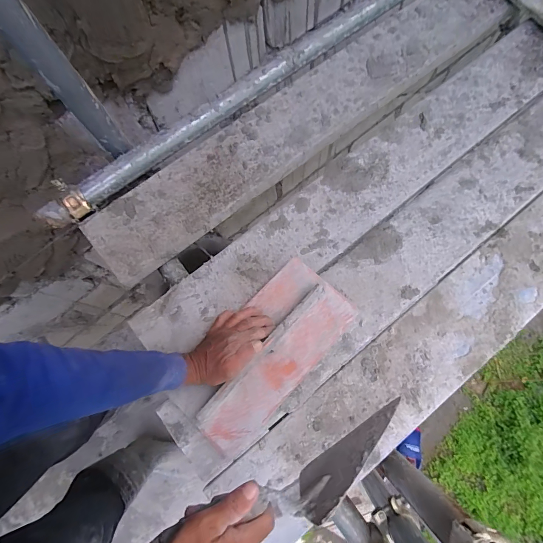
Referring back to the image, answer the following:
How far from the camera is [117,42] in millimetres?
647

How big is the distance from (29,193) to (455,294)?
36.78 inches

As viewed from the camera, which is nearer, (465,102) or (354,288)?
(354,288)

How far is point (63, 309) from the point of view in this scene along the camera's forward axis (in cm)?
120.7

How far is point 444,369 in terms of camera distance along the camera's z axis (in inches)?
21.59

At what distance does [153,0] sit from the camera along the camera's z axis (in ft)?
2.178

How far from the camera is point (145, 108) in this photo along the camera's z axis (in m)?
0.845

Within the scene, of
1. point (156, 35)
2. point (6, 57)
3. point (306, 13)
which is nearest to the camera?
point (6, 57)

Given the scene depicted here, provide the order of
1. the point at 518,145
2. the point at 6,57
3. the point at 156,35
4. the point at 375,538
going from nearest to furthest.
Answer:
the point at 375,538, the point at 6,57, the point at 518,145, the point at 156,35

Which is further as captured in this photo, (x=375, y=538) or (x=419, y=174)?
(x=419, y=174)

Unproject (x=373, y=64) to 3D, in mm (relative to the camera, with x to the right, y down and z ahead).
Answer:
(219, -436, 718)

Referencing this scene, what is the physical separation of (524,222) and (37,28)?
82.4 cm

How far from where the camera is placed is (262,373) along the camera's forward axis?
1.789 feet

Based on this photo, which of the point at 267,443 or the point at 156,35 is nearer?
the point at 267,443

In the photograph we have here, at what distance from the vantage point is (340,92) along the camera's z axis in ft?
2.304

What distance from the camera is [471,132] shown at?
68.0cm

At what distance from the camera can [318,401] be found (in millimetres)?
546

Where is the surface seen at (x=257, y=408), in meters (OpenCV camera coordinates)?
(-0.022, 0.227, 0.528)

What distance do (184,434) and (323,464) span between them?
0.260 meters

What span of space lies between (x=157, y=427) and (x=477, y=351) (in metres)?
0.969

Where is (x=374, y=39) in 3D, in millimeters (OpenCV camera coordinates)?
(224, -498, 732)

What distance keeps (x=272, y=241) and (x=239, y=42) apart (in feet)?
1.937

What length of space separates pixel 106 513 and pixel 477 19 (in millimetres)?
1317
